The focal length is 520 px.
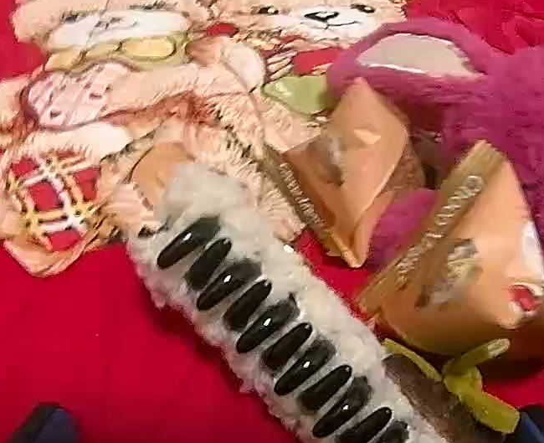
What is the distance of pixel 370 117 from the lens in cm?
14.9

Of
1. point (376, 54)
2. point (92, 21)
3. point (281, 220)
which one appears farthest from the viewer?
point (92, 21)

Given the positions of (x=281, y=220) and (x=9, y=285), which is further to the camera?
(x=281, y=220)

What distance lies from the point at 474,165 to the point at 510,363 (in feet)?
0.187

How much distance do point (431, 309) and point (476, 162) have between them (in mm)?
45

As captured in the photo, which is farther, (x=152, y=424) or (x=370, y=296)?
(x=370, y=296)

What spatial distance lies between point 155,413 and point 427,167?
107 millimetres

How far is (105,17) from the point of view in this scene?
0.936 feet

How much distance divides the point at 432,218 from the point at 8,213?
135 mm

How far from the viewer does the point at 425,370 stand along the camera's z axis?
11.0 cm

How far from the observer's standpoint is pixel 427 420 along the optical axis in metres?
0.101

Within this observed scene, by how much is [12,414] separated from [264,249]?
0.076m

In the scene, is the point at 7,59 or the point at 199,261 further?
the point at 7,59

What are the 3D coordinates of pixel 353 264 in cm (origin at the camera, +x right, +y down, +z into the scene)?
(2.4, 1.3, 15.1)

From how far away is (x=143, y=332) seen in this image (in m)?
0.131

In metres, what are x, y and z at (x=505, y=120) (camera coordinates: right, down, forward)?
(0.067, -0.030, 0.136)

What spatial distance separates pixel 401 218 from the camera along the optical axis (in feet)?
0.476

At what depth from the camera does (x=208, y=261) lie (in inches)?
4.59

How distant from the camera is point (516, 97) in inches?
5.33

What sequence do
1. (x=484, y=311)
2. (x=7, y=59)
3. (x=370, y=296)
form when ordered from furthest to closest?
(x=7, y=59) > (x=370, y=296) > (x=484, y=311)

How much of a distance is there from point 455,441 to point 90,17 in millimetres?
298

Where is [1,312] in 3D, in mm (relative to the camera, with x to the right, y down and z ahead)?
(-78, 25, 130)

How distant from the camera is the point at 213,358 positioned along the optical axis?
128 mm
